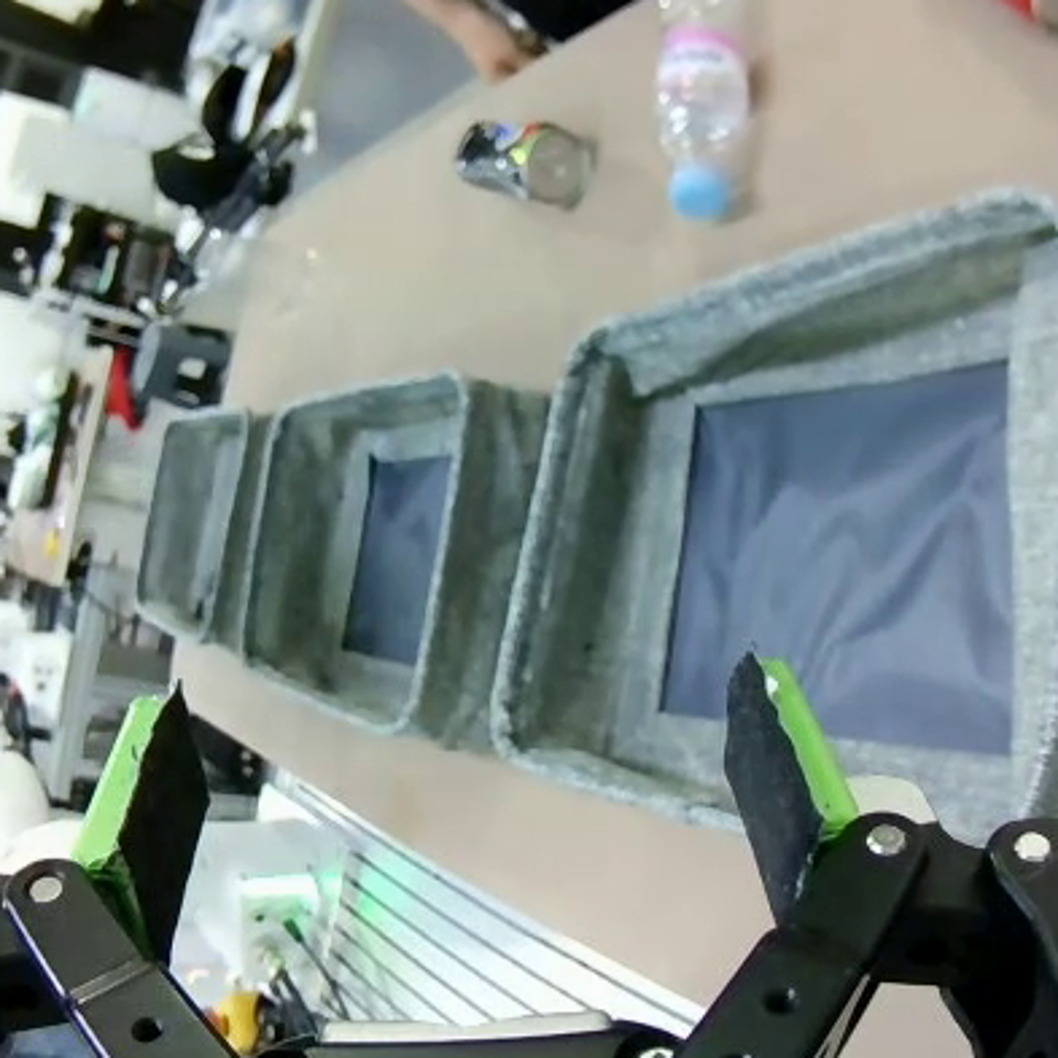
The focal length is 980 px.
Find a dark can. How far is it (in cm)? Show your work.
Location: (529, 162)
Opposite edges: (518, 197), (530, 125)
Apparent size = sqrt((530 - 518)^2 + (197 - 125)^2) = 73 px
True size ≈ 4.9 cm
Depth = focal length * true size / apparent size = 980 * 4.9 / 73 = 65.8 cm
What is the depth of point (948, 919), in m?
0.09
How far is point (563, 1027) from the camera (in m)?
0.35
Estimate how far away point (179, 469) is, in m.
1.11
